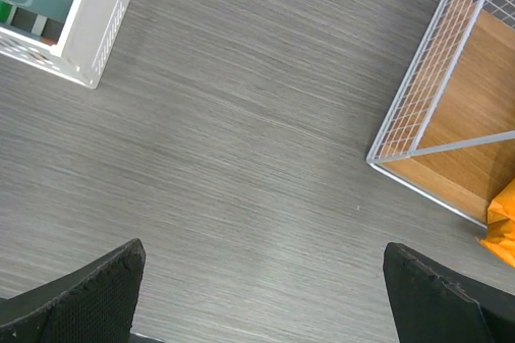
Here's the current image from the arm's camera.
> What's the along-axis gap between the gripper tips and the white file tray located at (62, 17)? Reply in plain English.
The approach depth from the fingertips to the white file tray located at (62, 17) is about 18.8 cm.
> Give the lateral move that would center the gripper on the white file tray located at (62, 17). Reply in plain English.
Laterally, the white file tray located at (62, 17) lies away from the gripper tips by 14.0 cm left.
